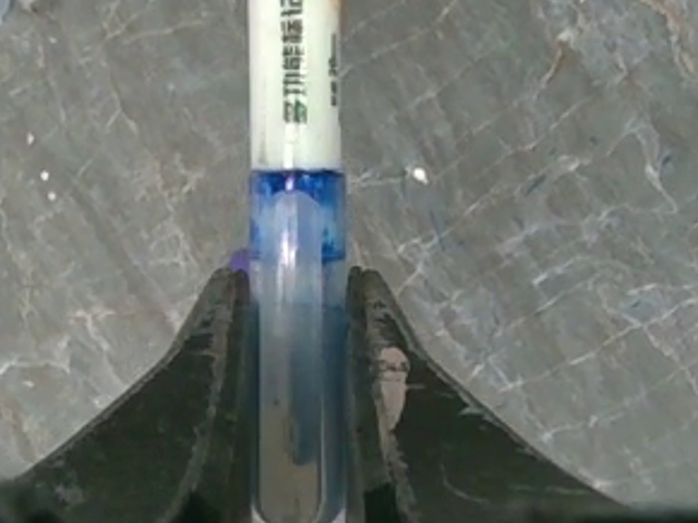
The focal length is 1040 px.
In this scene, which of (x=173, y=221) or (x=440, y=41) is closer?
(x=440, y=41)

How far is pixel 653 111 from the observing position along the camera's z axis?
0.272 metres

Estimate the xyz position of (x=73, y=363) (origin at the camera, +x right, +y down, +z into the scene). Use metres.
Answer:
(-0.099, 0.036, 0.376)

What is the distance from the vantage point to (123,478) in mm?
80

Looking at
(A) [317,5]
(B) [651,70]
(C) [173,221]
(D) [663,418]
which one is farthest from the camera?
(C) [173,221]

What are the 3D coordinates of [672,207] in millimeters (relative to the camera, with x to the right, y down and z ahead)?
(86, -15, 279)

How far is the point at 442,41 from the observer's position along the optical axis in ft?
0.930

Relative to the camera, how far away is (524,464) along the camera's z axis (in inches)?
3.30

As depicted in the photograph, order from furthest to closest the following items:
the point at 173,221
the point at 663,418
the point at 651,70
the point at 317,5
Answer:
the point at 173,221 → the point at 663,418 → the point at 651,70 → the point at 317,5

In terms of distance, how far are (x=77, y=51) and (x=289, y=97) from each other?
22.4 cm

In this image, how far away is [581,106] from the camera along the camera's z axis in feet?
0.910

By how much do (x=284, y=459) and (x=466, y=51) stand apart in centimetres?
18.2

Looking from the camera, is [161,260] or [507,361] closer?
[507,361]

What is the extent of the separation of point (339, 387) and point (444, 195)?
0.595 ft

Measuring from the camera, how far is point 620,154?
279 mm

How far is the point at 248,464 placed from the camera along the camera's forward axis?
0.108 metres

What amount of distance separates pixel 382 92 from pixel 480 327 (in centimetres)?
7.6

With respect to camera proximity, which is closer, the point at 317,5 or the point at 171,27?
the point at 317,5

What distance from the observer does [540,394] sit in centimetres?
31.5

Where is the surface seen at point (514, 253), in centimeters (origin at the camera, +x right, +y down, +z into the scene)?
(4.7, -0.3, 30.1)

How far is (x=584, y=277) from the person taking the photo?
0.296 meters

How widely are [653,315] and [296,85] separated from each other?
19.8cm

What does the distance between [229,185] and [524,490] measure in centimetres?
25.5
